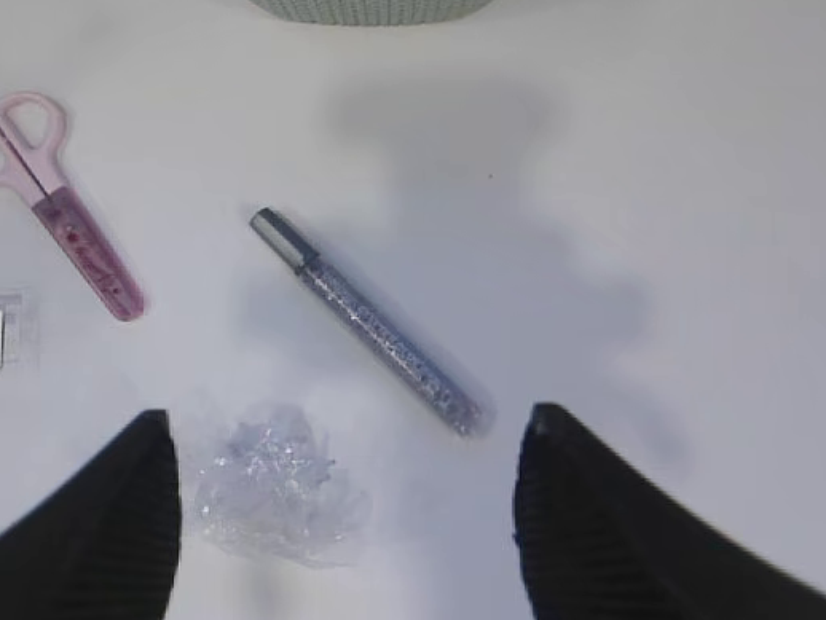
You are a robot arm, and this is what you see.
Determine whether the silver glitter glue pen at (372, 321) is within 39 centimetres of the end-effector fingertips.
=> yes
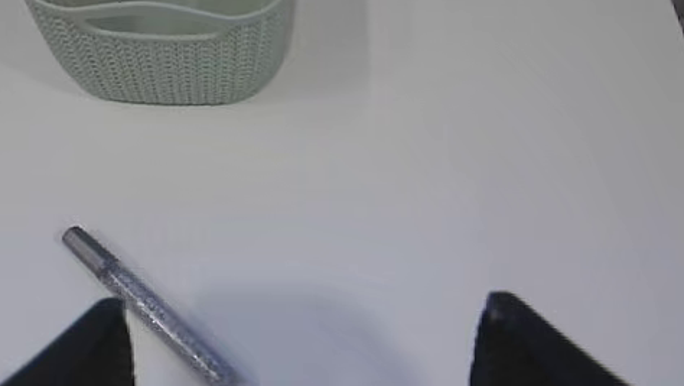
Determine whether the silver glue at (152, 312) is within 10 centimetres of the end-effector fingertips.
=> no
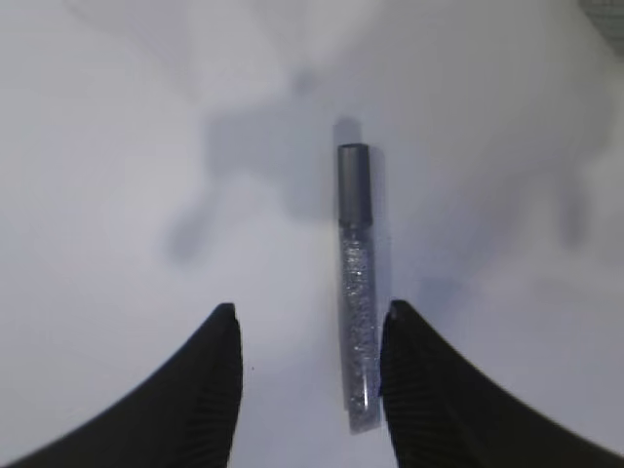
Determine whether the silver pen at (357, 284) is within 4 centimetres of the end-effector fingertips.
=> no
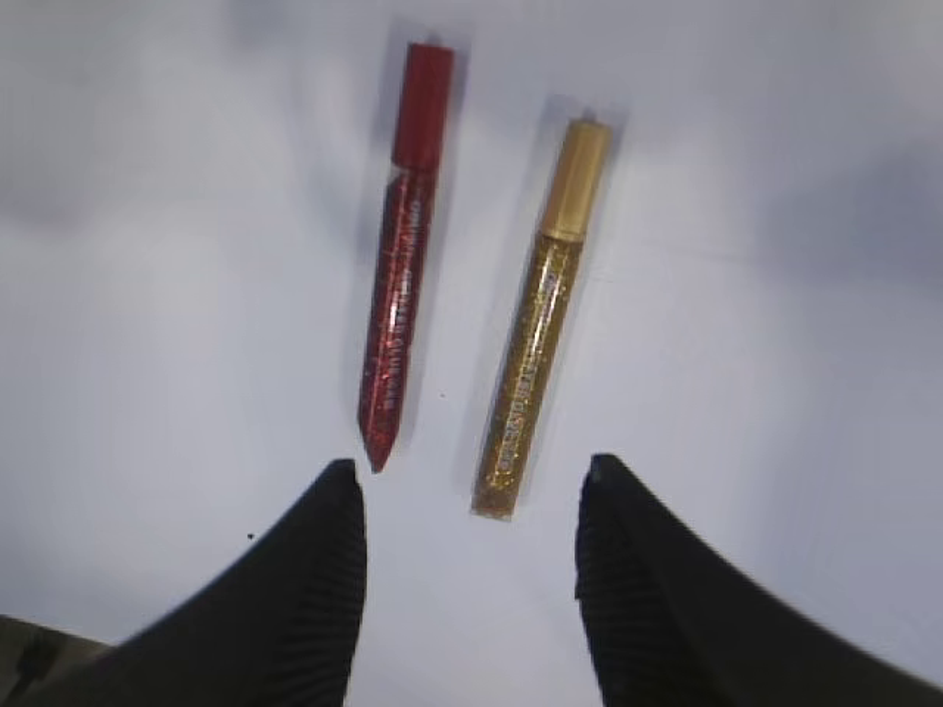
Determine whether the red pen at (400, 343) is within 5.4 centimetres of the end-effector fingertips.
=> no
